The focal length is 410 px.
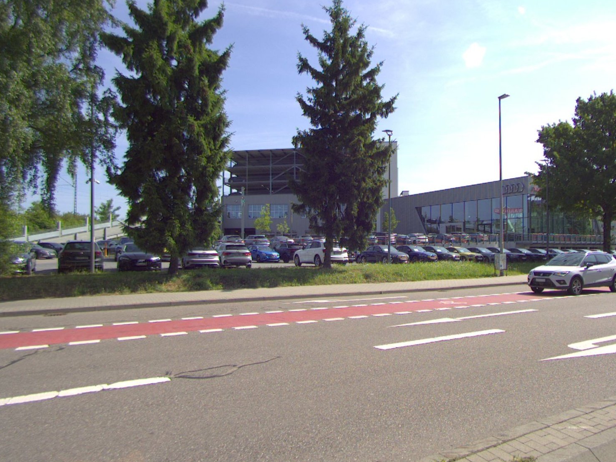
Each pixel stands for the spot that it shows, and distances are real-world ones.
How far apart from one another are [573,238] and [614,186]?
37452mm

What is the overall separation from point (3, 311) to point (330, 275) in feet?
38.1

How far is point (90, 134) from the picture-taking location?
1496 centimetres

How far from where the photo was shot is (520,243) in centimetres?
5870

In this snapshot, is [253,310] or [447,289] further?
[447,289]

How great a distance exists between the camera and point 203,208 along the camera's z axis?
1685 cm

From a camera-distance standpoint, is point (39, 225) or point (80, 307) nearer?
point (80, 307)

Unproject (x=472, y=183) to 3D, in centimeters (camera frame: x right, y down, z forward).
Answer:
(2715, -744, 6654)

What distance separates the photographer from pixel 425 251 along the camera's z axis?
28.7 meters

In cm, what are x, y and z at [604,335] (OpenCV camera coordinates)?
(501, 169, 666)

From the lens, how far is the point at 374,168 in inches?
848

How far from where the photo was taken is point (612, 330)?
23.0 ft

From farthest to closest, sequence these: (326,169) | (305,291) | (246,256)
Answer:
(246,256) → (326,169) → (305,291)

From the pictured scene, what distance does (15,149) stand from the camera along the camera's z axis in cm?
1227

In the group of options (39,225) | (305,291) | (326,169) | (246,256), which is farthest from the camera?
(39,225)

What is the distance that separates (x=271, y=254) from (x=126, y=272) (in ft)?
57.7

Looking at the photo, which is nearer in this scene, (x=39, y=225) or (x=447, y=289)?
(x=447, y=289)

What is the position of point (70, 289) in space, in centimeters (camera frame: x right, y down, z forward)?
(-764, 181, 1372)

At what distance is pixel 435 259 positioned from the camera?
25107mm

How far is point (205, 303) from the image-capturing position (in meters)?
12.3

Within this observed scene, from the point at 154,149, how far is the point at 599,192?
1196 inches

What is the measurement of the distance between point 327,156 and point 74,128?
1058 centimetres

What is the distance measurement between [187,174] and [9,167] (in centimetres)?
535
